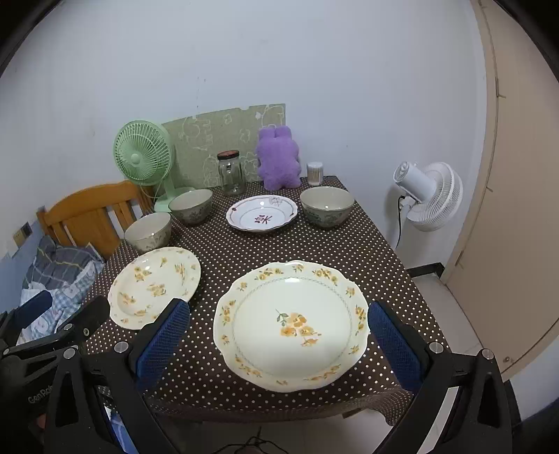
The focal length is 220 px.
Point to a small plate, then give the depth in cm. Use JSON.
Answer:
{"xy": [262, 217], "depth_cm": 54.0}

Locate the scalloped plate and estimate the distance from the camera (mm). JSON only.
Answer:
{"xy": [292, 325], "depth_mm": 289}

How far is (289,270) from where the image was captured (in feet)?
1.159

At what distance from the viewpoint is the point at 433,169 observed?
2.080 feet

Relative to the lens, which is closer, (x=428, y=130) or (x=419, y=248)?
(x=428, y=130)

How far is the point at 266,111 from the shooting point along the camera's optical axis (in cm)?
64.1

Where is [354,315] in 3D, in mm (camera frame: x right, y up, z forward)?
(108, -108, 274)

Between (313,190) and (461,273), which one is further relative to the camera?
(461,273)

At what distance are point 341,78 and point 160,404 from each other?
3.115ft

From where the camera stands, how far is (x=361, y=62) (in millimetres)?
527

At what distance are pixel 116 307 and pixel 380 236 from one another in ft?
1.836

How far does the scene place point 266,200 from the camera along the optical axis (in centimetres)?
58.0

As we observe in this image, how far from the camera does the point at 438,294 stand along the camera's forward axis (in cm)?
106.7

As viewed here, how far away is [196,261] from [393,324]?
1.177 feet

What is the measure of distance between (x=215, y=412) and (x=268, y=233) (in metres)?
0.380

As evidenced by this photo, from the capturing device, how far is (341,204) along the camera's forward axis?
1.620 ft

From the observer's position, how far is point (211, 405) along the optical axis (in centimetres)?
20.0

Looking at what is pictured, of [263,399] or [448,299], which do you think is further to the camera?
[448,299]

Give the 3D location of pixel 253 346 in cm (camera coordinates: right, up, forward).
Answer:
(-3.2, -14.5, 26.3)
